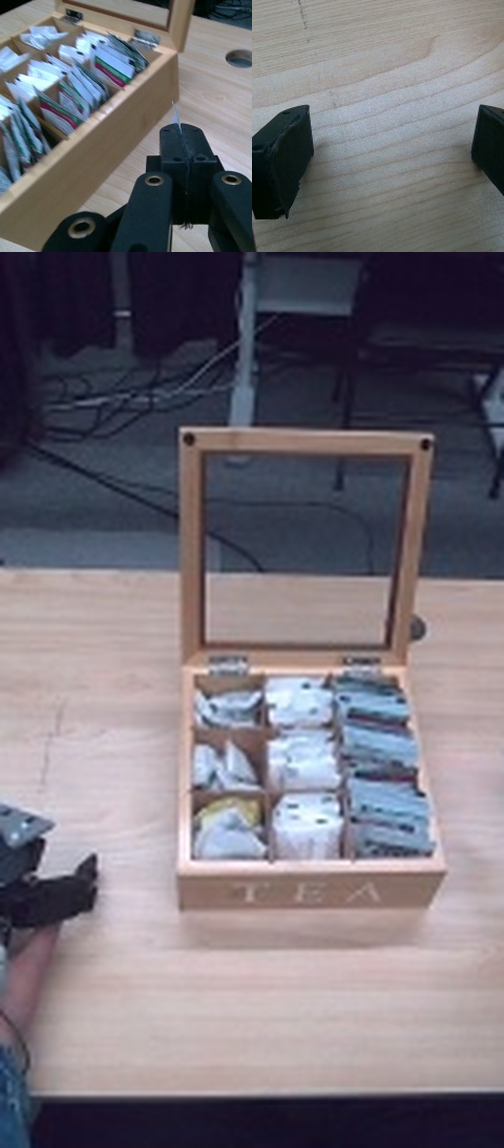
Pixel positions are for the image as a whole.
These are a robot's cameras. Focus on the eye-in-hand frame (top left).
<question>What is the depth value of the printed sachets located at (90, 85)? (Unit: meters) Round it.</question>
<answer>0.21</answer>
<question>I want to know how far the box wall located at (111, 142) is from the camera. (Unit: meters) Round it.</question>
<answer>0.23</answer>
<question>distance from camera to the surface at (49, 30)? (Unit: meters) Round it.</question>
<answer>0.36</answer>
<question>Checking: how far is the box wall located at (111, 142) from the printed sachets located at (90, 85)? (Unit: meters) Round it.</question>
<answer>0.06</answer>
